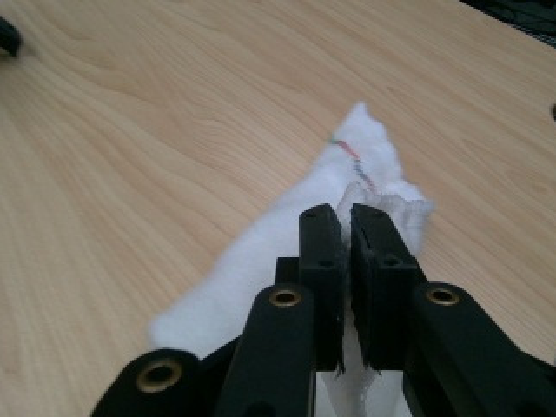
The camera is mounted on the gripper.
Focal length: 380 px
Roughly how much farther back than the point at 330,145 is the point at 167,26?
Answer: About 9.6 centimetres
Between the point at 172,127 and the point at 186,249, which is further from where the shot was taken?
Answer: The point at 172,127
Looking at this photo, is the point at 212,131 farther from the camera than the point at 240,311? Write 1 for yes and 0 for no.
Answer: 1
Say the depth of the point at 181,240.
Answer: About 21.8 centimetres
Find the distance between the point at 167,26 and the point at 172,127.
Answer: About 13.6 centimetres
